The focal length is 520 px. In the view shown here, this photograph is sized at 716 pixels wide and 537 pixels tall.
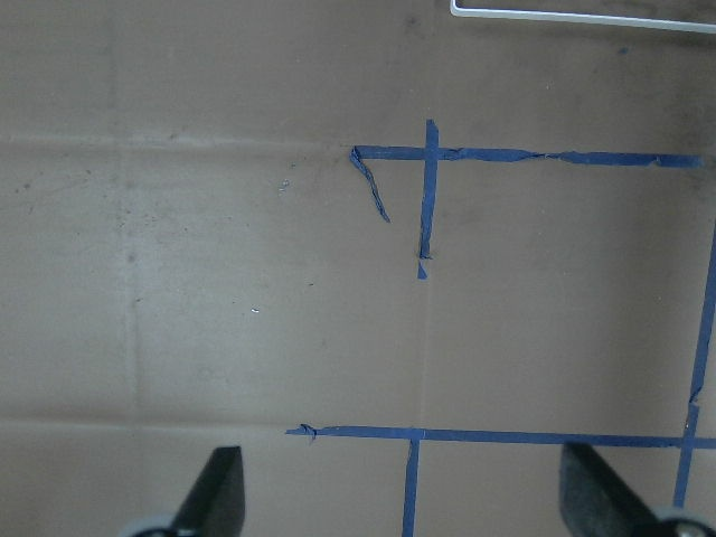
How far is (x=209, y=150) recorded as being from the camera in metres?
0.417

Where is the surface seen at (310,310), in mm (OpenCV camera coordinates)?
(-46, 38, 439)

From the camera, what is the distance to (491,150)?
16.33 inches

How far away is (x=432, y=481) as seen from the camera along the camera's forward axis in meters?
0.464

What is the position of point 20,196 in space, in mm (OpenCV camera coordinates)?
(-284, -57, 425)

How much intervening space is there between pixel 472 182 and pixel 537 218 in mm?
61

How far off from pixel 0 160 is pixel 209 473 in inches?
16.30

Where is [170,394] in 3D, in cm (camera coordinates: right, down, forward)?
(-17.0, 11.3, 45.3)

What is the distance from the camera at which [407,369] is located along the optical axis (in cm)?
44.7

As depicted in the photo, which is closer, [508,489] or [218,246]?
[218,246]

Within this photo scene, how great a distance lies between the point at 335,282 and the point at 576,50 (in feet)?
0.867

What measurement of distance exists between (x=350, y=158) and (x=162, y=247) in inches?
6.81

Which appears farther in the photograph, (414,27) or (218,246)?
(218,246)

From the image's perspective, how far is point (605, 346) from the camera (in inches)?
17.37

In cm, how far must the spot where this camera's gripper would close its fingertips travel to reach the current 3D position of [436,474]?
33.4

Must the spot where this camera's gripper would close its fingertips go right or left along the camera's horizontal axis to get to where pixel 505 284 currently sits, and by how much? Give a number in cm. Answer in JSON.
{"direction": "right", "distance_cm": 10.7}

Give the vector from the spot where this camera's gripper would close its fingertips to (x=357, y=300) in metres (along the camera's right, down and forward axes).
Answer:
(-0.017, -0.030, 0.277)

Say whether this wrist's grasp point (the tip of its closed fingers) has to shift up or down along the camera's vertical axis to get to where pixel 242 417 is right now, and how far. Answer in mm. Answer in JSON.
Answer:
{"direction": "down", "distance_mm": 75}

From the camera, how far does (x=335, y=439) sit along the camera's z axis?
0.459 meters

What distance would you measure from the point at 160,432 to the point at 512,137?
0.394 metres

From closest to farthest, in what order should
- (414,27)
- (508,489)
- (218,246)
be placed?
(414,27) < (218,246) < (508,489)

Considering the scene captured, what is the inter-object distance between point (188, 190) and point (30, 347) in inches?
7.81

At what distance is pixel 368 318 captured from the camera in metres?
0.440

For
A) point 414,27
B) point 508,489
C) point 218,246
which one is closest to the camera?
point 414,27

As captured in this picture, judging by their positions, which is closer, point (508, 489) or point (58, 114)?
point (58, 114)

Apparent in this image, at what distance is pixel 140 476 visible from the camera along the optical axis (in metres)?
0.467

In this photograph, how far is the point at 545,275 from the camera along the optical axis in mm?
432
